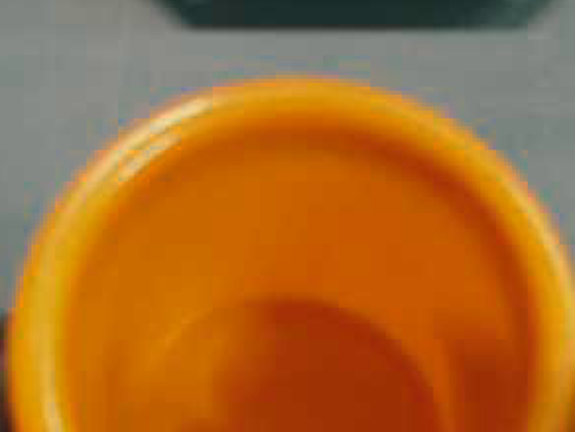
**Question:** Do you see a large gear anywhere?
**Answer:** nope

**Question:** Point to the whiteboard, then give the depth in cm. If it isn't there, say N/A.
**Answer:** N/A

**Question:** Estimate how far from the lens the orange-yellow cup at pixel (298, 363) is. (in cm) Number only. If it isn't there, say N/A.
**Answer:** 15.6

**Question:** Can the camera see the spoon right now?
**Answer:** nope

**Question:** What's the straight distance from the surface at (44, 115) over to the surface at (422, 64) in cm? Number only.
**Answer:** 8.8

